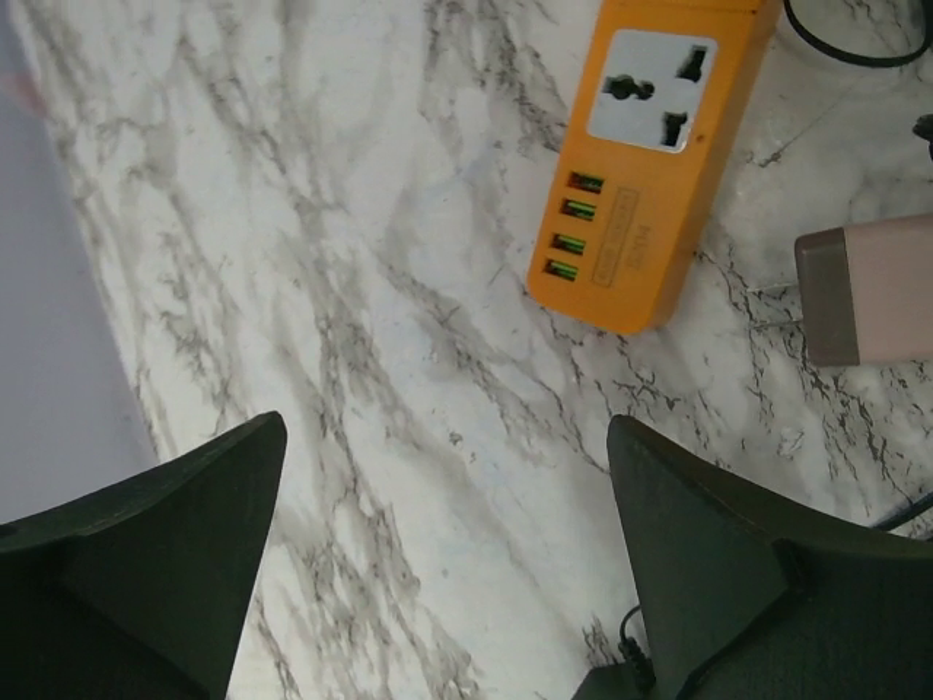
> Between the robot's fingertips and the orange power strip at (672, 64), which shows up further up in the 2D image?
the orange power strip at (672, 64)
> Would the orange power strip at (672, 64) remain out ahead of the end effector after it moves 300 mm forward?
no
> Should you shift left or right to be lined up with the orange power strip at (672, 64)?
right
